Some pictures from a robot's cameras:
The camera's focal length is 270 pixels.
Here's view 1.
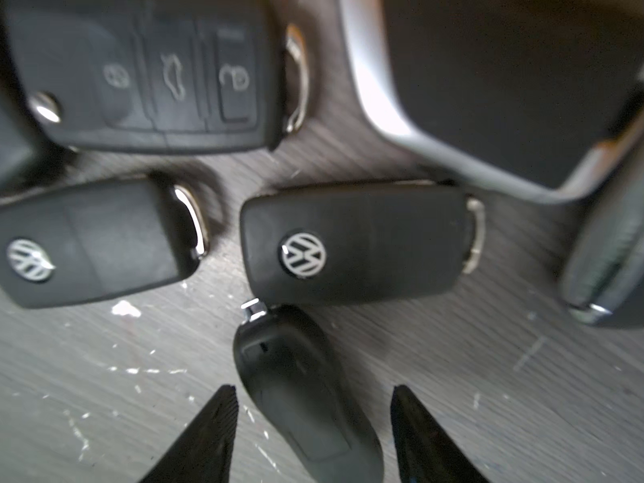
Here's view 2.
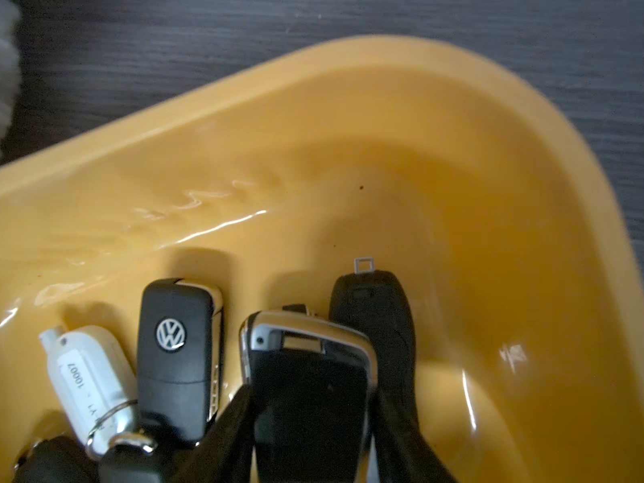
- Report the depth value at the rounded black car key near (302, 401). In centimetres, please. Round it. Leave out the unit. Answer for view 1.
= 9
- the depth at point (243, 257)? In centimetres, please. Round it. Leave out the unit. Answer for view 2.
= 12
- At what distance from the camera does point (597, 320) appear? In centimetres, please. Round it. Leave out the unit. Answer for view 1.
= 8
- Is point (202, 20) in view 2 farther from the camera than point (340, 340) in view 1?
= yes
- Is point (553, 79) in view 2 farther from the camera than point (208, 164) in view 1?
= yes
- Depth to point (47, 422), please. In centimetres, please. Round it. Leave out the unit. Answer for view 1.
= 13
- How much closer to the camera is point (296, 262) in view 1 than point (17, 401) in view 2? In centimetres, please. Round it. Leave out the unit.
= 7
